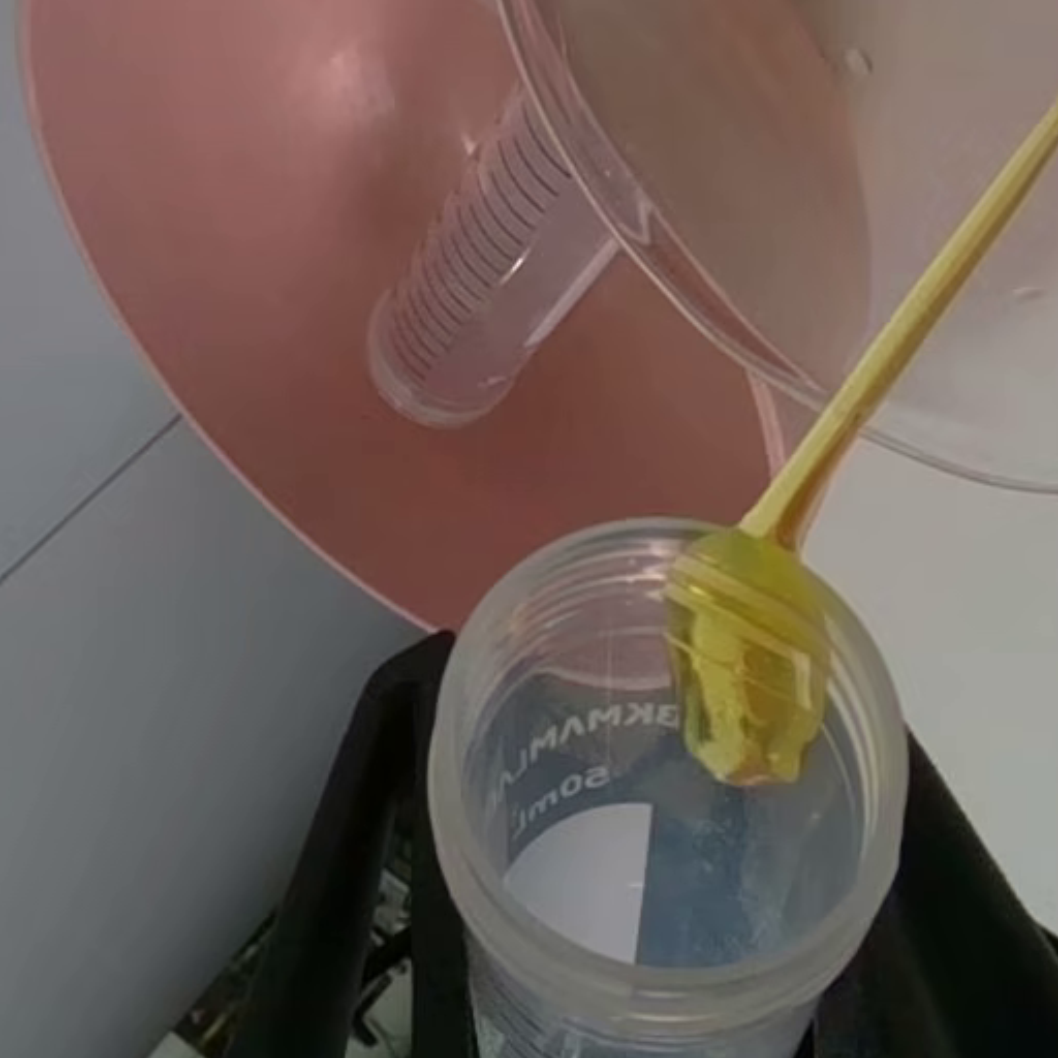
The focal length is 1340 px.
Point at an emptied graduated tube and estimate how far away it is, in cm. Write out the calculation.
Pixel: (513, 253)
Edge pixels: (430, 232), (561, 319)
Size in the image = sqrt((561 - 430)^2 + (319 - 232)^2) = 157 px
True size: about 2.7 cm
Distance from the camera = focal length * true size / size in the image = 1340 * 2.7 / 157 = 23.0 cm
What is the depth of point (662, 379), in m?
0.27
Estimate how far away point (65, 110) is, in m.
0.23
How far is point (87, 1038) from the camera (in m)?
0.61
